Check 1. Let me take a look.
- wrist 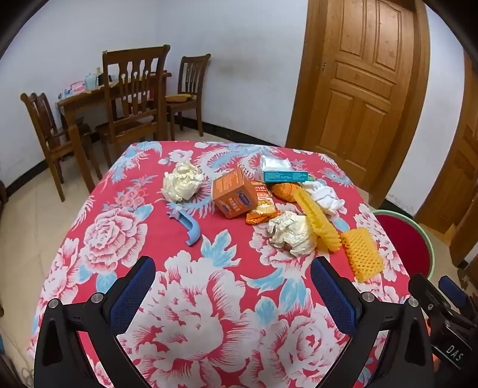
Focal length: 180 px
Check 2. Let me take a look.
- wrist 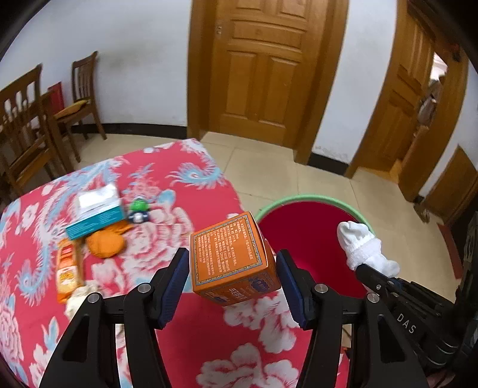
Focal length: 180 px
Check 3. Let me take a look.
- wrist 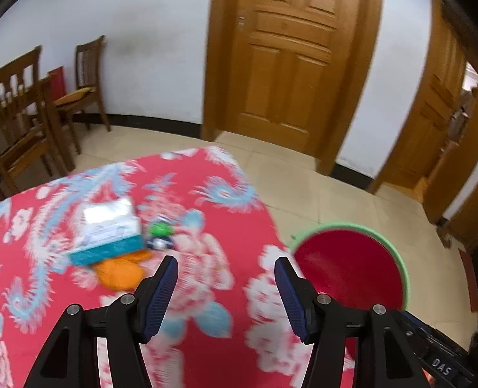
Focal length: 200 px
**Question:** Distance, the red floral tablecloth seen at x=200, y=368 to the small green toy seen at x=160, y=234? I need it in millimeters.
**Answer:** 151 mm.

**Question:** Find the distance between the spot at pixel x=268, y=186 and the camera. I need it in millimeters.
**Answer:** 1181 mm.

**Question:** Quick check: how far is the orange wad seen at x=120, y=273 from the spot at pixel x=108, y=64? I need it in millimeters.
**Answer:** 1836 mm.

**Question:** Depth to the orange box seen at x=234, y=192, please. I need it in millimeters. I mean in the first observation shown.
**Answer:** 240 mm.

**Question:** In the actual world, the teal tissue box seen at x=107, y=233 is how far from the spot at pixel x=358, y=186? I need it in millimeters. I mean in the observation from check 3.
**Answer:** 1560 mm.

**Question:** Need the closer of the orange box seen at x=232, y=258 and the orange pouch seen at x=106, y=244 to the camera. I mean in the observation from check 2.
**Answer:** The orange box.

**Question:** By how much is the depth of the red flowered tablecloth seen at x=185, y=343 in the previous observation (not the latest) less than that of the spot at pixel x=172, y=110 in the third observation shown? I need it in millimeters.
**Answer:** 1250 mm.

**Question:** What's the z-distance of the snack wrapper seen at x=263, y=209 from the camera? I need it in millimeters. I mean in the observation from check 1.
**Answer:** 265 mm.

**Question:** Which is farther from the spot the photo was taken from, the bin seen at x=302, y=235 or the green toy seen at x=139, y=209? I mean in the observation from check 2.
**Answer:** The bin.

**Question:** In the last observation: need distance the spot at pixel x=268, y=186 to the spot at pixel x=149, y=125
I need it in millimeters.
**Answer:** 1127 mm.

